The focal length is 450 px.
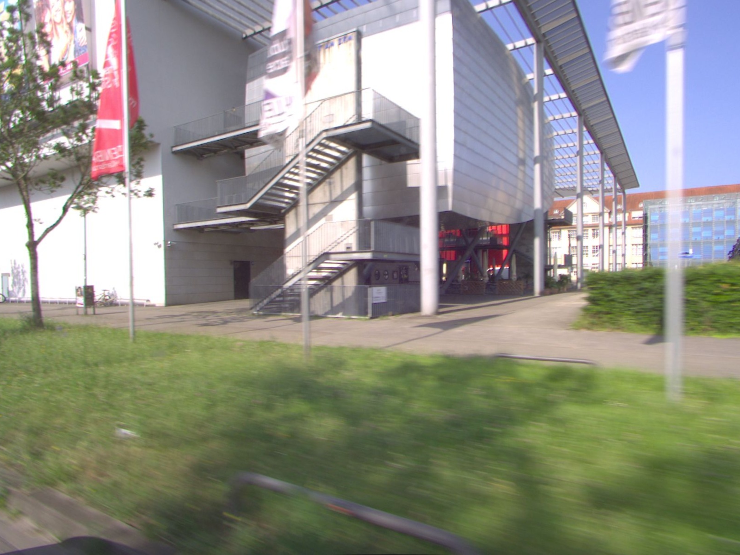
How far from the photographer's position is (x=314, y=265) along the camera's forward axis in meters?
16.4

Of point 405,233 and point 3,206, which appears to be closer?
point 405,233

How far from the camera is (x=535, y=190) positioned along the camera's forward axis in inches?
1150

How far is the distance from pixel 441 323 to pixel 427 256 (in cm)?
313

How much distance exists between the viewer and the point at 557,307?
18.4 meters

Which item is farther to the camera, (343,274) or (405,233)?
(343,274)

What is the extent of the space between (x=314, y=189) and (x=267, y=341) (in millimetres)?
10068

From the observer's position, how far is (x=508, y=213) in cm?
2597

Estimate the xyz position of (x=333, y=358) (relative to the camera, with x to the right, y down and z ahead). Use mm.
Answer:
(-615, 1325, 7721)

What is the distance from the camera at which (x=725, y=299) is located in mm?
9390

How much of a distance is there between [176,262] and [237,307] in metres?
6.07

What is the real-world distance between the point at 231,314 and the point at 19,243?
26.9 meters

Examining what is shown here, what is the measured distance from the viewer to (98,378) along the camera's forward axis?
21.2 feet

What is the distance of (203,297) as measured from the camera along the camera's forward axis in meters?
26.6

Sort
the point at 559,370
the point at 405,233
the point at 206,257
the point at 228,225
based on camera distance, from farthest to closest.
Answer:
the point at 206,257 → the point at 228,225 → the point at 405,233 → the point at 559,370

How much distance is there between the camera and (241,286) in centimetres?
2907

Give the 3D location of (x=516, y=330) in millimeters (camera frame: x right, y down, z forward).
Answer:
(3750, 1308, 11410)

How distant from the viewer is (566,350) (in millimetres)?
8659

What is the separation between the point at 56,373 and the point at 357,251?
12341 millimetres

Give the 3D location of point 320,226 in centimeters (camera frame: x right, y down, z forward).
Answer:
(-201, -200, 1877)

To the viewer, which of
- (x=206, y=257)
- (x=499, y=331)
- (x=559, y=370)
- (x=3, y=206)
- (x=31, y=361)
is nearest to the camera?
(x=559, y=370)

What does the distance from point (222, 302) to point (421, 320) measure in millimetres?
14842

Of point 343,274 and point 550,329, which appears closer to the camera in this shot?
point 550,329
